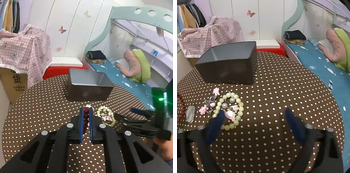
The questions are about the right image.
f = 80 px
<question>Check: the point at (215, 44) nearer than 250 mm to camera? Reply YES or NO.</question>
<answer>NO</answer>
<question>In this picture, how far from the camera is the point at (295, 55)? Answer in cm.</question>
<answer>roughly 89.3 cm</answer>
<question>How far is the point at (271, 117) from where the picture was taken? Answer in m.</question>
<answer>roughly 0.137 m</answer>
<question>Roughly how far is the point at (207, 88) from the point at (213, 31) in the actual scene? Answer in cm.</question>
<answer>roughly 61.8 cm</answer>
